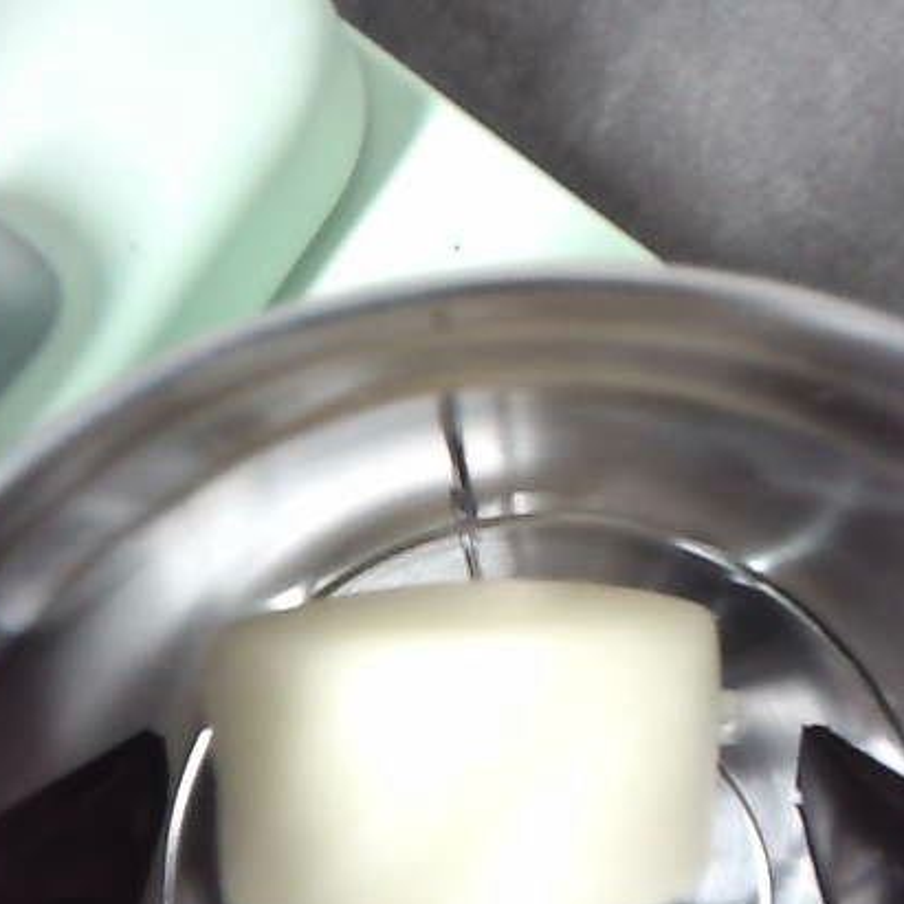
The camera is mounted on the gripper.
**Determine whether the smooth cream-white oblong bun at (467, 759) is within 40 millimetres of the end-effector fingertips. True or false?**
true

